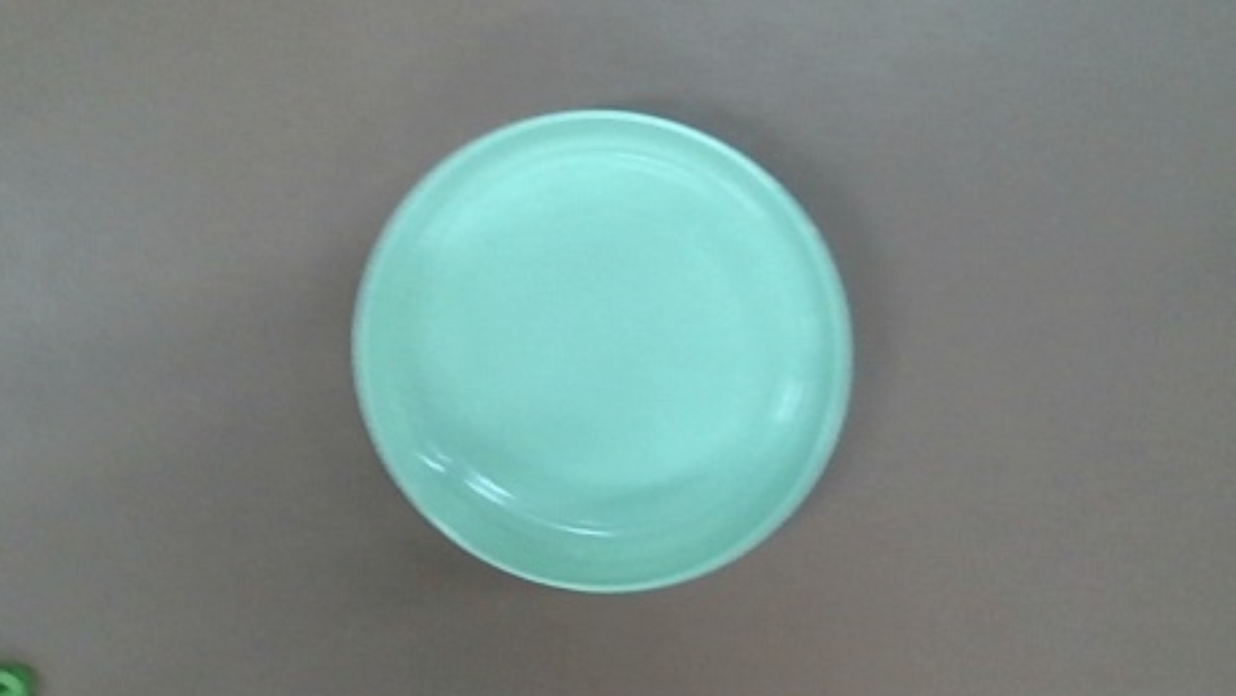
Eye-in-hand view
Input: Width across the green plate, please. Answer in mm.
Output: 200 mm
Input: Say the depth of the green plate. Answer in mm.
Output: 441 mm
